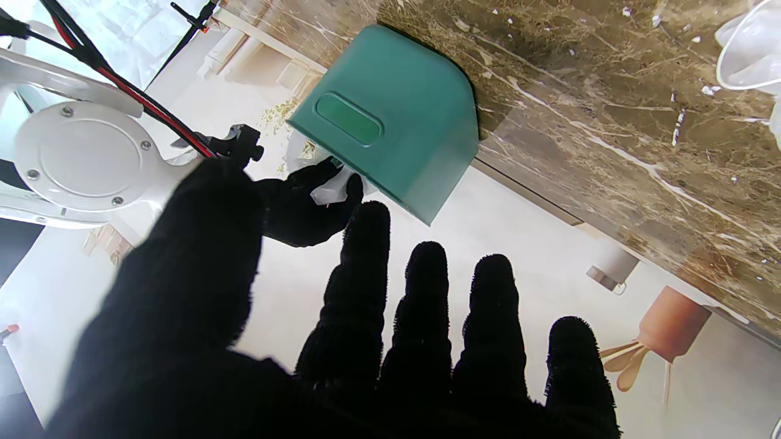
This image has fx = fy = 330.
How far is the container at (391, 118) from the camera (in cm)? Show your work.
Physical size ~ 14.2 cm
Edge pixels: (359, 172), (443, 55)
Apparent size = sqrt((443 - 359)**2 + (172 - 55)**2) = 144 px
Depth = focal length * physical size / apparent size = 330 * 14.2 / 144 = 32.5 cm
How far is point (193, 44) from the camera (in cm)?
103.1
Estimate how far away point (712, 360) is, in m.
0.478
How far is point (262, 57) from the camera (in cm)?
90.9
